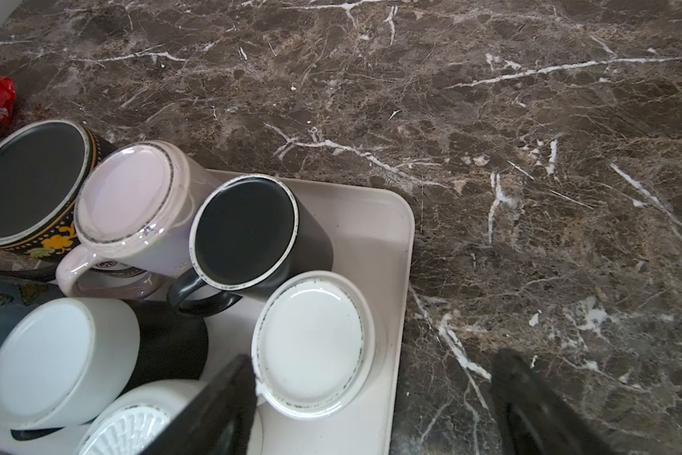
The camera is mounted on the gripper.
Operator: Would the horizontal pixel coordinate of the centre be smaller than that of the handle seen at column 211, row 305?
Robot: no
Operator: Suppose a hand presses on the camera-view left side of the handle seen at column 211, row 305 and shoves it sideways; will the handle seen at column 211, row 305 go away from the gripper or toward the gripper?
Robot: toward the gripper
Operator: Want the white ceramic mug seen at column 143, row 194 closer to the image centre? Push it from which side, right or left?
Robot: left
Operator: In a y-up frame laid over the photo, is the y component of the offset vector from the white ceramic mug seen at column 143, row 194 toward the handle seen at column 211, row 305 positive or negative?
Robot: negative
Operator: If you cropped rows off the top of the photo one at a time, which of the handle seen at column 211, row 305 or the white ceramic mug seen at column 143, row 194 would disappear first?
Robot: the white ceramic mug
